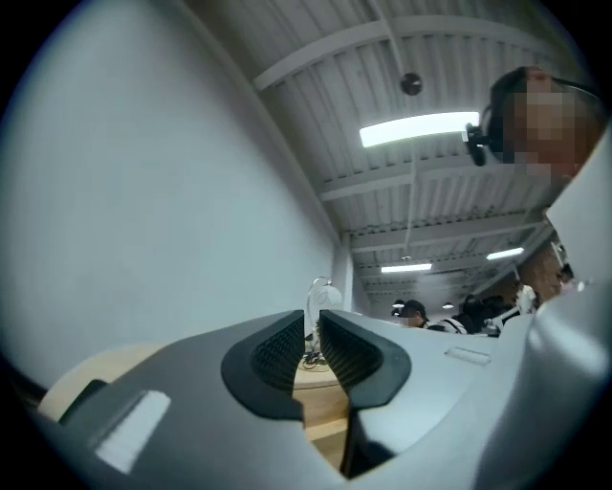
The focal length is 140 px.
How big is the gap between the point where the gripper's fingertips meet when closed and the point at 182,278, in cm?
93.4

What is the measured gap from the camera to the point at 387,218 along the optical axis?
2.89m

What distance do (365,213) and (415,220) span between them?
1.15 meters

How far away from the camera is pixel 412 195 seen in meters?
1.86

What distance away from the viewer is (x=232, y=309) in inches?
36.76

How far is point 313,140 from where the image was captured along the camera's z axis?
6.048ft

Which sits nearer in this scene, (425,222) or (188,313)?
(188,313)

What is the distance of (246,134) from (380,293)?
548.1 centimetres

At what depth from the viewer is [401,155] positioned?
1724mm

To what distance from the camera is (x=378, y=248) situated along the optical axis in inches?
127.05

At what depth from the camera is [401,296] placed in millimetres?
4237

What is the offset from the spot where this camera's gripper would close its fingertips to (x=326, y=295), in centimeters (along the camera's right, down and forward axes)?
(7.5, 18.5, 51.3)

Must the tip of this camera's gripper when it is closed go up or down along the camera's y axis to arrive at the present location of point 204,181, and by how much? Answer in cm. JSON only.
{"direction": "up", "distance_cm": 47.0}

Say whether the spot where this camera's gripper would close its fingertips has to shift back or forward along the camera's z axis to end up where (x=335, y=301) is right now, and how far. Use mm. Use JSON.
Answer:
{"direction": "forward", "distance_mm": 508}

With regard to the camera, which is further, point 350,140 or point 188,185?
point 350,140

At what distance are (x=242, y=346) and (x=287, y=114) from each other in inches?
91.89

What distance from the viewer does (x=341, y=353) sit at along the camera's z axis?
8.1 cm

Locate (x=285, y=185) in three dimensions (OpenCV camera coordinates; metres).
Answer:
(-0.276, -0.701, 1.695)

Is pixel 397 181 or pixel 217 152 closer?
pixel 217 152

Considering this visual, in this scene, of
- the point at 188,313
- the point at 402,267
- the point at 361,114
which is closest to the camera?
the point at 188,313

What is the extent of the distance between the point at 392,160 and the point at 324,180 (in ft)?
3.78

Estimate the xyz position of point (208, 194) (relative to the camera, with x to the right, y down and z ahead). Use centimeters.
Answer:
(-68.2, -32.7, 85.8)

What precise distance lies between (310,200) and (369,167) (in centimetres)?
108.7

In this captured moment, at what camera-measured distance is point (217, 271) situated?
0.88 m

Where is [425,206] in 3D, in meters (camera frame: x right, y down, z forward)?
(2.309, -0.710, 2.355)

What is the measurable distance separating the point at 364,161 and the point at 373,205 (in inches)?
38.37

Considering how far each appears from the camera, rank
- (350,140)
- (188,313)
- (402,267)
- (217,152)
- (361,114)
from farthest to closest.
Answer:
(402,267), (350,140), (361,114), (217,152), (188,313)
